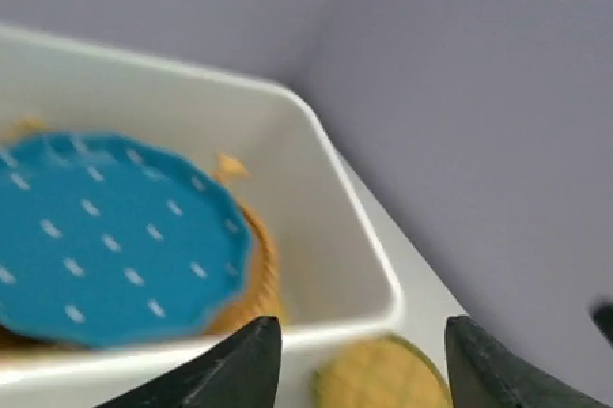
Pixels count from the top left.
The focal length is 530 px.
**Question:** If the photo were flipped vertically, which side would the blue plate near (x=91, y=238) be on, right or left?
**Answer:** Left

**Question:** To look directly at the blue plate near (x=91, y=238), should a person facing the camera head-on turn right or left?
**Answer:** Right

